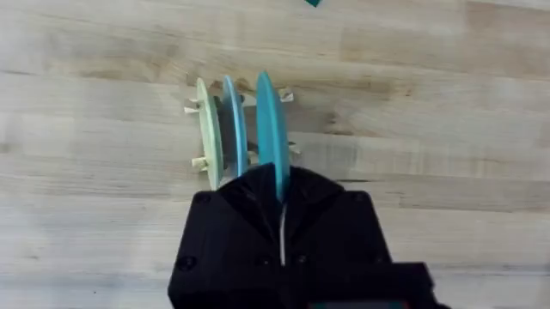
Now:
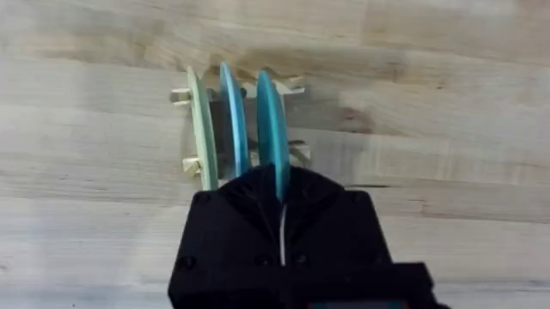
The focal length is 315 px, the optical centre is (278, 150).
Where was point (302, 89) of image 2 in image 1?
[292, 98]
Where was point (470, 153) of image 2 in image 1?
[438, 150]
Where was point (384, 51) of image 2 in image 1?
[359, 66]
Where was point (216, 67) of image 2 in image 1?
[219, 82]
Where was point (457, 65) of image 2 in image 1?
[421, 76]
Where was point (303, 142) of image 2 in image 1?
[294, 144]
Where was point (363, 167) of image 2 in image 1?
[346, 164]
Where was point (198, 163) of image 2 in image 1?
[205, 162]
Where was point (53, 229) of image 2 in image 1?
[80, 222]
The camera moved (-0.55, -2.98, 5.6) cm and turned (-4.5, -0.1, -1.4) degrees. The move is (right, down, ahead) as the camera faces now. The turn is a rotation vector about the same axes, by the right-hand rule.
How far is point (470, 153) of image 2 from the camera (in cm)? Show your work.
Match in image 1: (438, 150)
Lens distortion: small
Corrected for the turn = (438, 150) rotated by (4.5, 0.1, 1.4) degrees = (439, 129)
Shift in x = 439 - 470 = -31 px
Pixels from centre = 439 - 278 = 161 px
Depth = (focal length × move right - pixels from centre × move ahead) / shift = (315 × (-0.55) - 161 × 5.6) / (-31) = (-173.25 - 901.6) / (-31) = -1074.85 / (-31) = 34.7 cm
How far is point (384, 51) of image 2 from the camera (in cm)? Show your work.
Match in image 1: (359, 66)
Lens distortion: small
Corrected for the turn = (359, 66) rotated by (4.5, 0.1, 1.4) degrees = (364, 41)
Shift in x = 364 - 384 = -20 px
Pixels from centre = 364 - 278 = 86 px
Depth = (focal length × move right - pixels from centre × move ahead) / shift = (315 × (-0.55) - 86 × 5.6) / (-20) = (-173.25 - 481.6) / (-20) = -654.85 / (-20) = 32.7 cm
